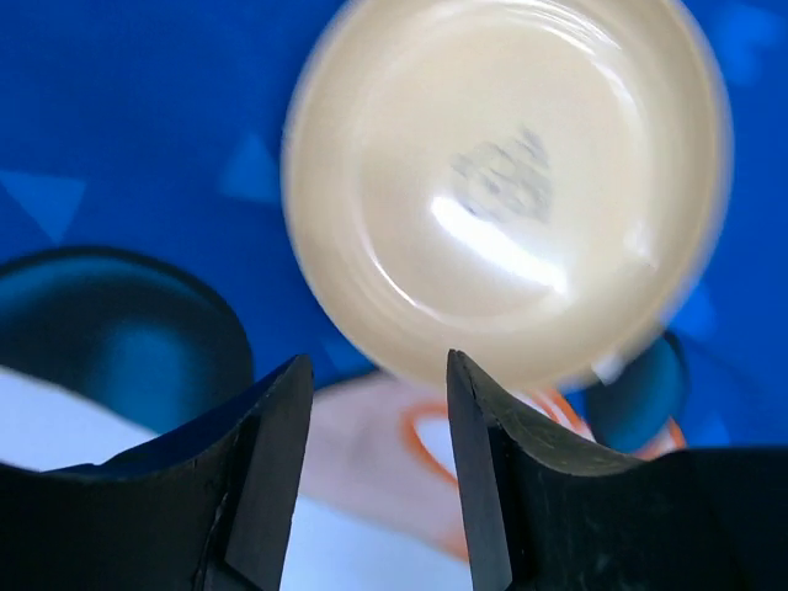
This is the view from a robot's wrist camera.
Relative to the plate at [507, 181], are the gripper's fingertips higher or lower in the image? lower
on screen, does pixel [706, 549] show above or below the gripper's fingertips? below
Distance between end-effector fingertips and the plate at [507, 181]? 12.5 cm
